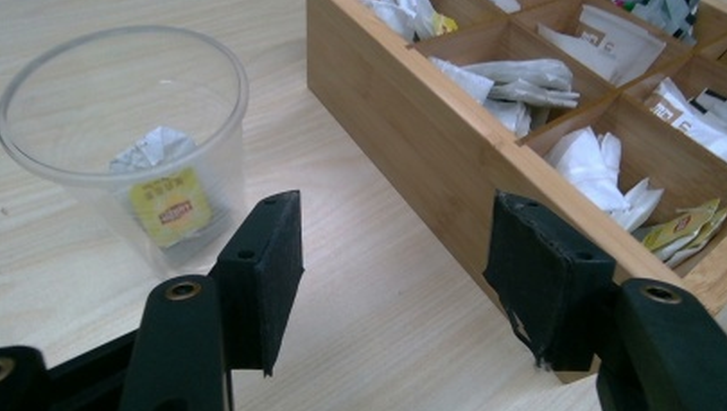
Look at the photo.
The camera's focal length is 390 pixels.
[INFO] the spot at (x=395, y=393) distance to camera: 16 centimeters
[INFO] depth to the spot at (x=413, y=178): 21 centimeters
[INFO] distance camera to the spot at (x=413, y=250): 20 centimeters
